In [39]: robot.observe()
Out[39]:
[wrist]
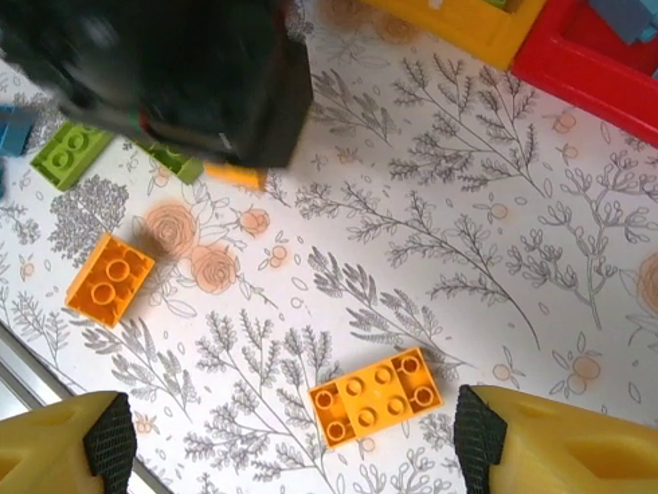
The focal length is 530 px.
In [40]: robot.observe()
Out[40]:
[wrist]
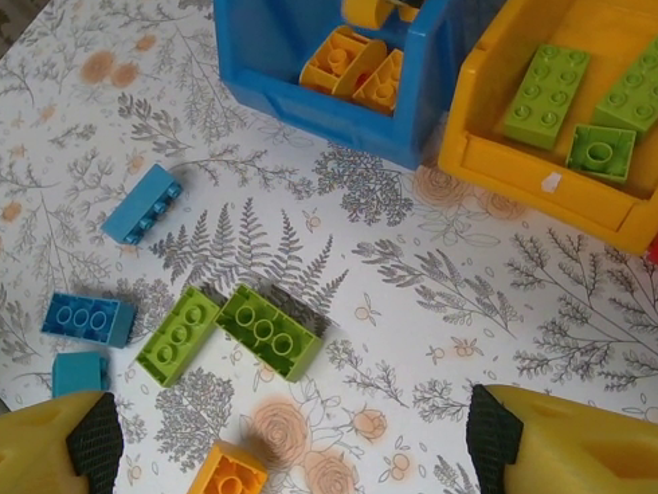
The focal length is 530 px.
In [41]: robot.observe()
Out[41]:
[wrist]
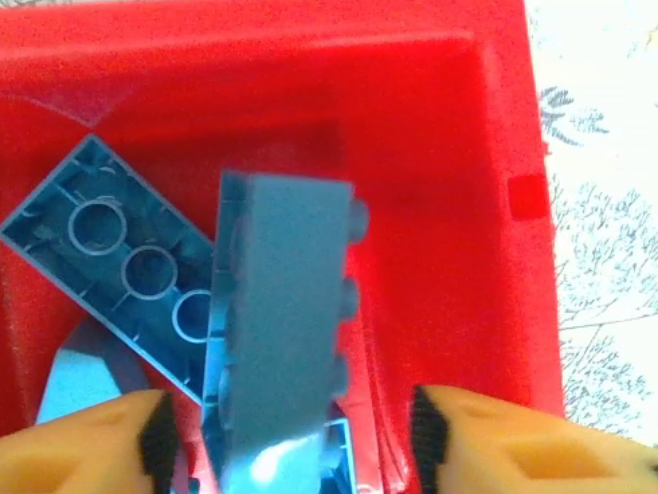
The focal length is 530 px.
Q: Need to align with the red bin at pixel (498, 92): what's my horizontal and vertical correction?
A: right by 3.1 centimetres and up by 5.5 centimetres
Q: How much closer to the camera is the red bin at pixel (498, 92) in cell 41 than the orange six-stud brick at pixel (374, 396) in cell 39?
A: 19.0 centimetres
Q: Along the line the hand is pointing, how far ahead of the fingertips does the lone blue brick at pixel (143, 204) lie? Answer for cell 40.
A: 28.7 centimetres
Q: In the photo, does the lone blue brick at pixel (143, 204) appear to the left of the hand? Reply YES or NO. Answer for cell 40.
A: YES
